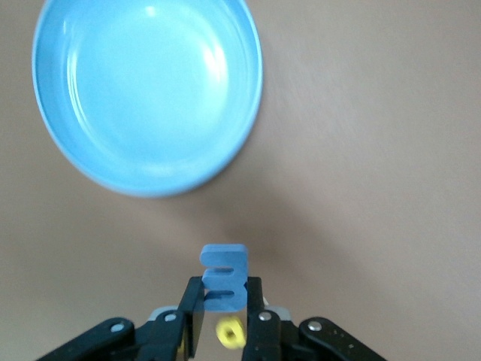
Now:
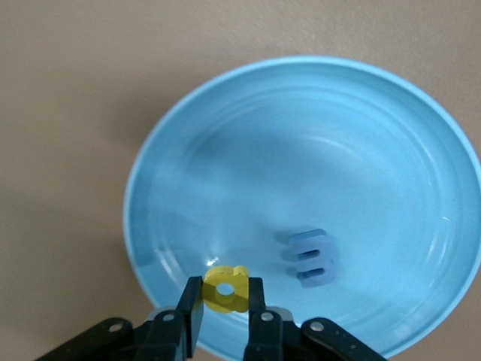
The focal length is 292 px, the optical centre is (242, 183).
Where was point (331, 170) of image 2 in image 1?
[184, 39]
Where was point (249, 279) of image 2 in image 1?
on the gripper
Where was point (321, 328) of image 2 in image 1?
on the gripper
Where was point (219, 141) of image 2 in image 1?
out of view
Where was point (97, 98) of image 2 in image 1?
out of view
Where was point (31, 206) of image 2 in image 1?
out of view
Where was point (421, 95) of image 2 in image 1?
out of view
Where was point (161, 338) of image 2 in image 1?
on the gripper
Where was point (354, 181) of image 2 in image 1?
[196, 51]
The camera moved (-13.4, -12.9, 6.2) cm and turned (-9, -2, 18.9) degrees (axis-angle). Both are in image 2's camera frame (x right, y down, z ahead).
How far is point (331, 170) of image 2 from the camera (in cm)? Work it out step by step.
In image 1: (184, 39)
Lens distortion: small
Without the rotation = (184, 39) rotated by (9, 2, -18.9) degrees = (135, 8)
Shift in x = 135 − 331 = -196 px
Pixels from centre = 135 − 242 = -107 px
Depth = (focal length × move right − pixels from centre × move ahead) / shift = (292 × (-13.4) − (-107) × 6.2) / (-196) = (-3912.8 − (-663.4)) / (-196) = -3249.4 / (-196) = 16.6 cm
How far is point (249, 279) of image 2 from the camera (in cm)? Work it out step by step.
In image 1: it moves with the camera, so can't triangulate
Estimated depth ≈ 15.7 cm
